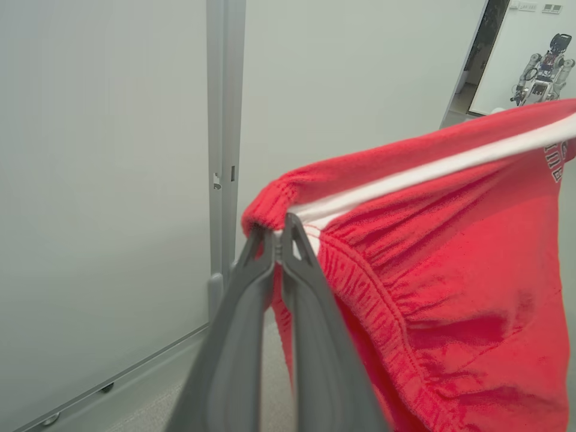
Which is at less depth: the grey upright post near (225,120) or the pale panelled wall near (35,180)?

Pretty sure it's the pale panelled wall.

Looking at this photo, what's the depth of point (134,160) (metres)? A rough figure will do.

0.44 m from the camera.

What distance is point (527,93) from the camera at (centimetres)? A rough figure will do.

Close to 301 cm.

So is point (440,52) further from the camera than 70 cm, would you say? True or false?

True

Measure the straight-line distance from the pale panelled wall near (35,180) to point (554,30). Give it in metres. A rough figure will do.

About 4.17 m.

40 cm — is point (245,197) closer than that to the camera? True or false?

False

